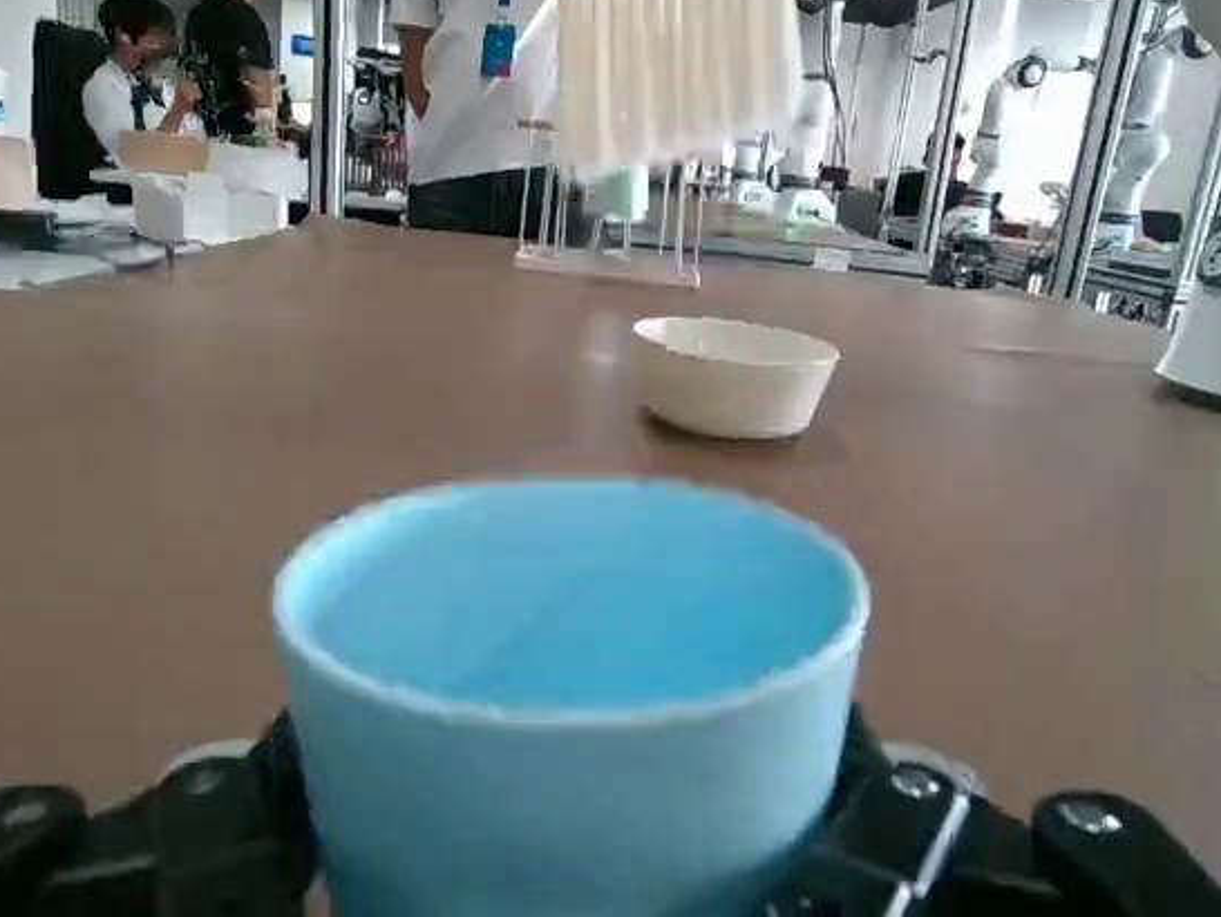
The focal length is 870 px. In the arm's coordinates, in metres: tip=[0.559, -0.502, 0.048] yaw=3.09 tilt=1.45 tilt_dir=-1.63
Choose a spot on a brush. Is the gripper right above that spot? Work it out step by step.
Brush: at (676, 1)
Going straight down, the gripper lands at: (588, 673)
Error right in the picture ≈ 0.007 m
Error up in the picture ≈ 0.232 m
Picture right, in the arm's axes = (cos(yaw), sin(yaw)) = (cos(3.09), sin(3.09)) = (-0.999, 0.052)
Picture up, in the arm's axes = (-sin(yaw), cos(yaw)) = (-0.052, -0.999)
Move = error right * picture right + error up * picture up = 0.007 * (-0.999, 0.052) + 0.232 * (-0.052, -0.999) = (-0.019, -0.231) m
Target = tip + move = (0.559, -0.502) + (-0.019, -0.231) = (0.540, -0.733) m
Length of the move = sqrt((-0.019)^2 + (-0.231)^2) = 0.232 m
Lined up (within 0.02 m)? 0.232 >= 0.02, so no
